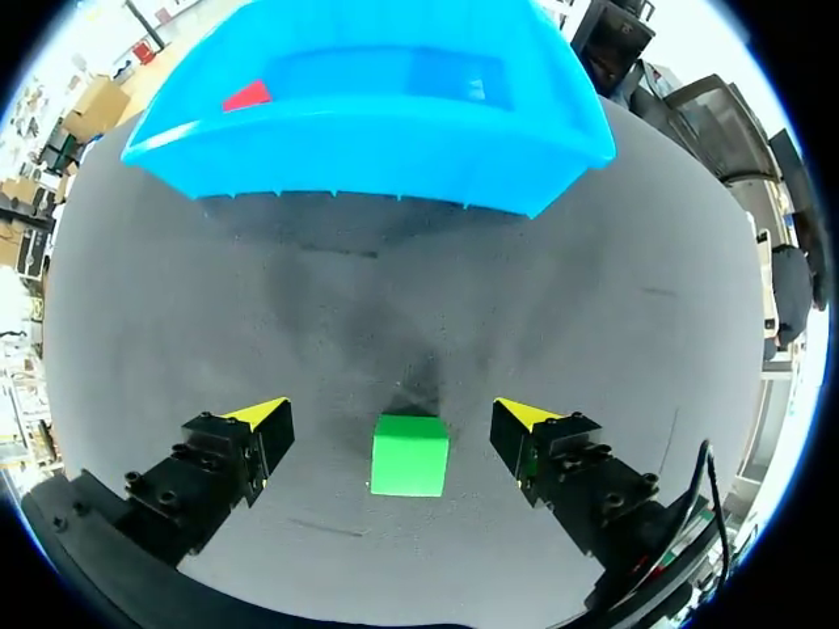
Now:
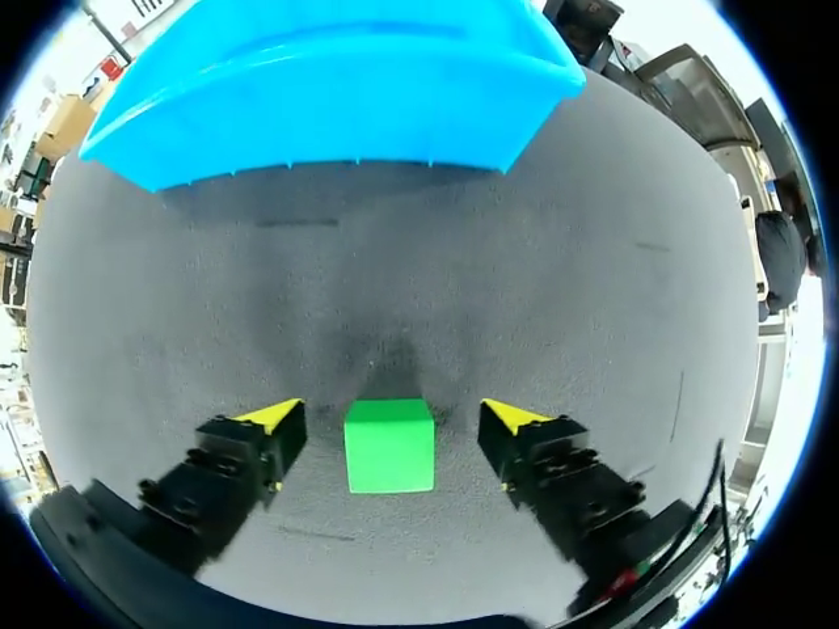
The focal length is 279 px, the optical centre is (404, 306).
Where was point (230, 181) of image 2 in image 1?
[273, 200]
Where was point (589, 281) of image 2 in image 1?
[598, 323]
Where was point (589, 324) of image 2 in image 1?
[593, 363]
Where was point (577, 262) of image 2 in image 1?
[589, 306]
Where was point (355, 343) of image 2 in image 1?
[384, 365]
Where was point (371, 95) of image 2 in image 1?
[419, 142]
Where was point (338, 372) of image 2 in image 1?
[367, 389]
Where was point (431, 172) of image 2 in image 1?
[466, 213]
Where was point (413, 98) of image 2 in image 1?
[457, 150]
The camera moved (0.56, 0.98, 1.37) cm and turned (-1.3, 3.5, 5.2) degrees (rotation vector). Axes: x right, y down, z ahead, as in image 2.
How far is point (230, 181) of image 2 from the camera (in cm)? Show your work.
Match in image 1: (273, 200)
Lens distortion: too large to triangulate
Depth: about 11.3 cm
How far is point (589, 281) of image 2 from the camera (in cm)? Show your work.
Match in image 1: (598, 323)
Lens distortion: too large to triangulate
Depth: about 11.6 cm
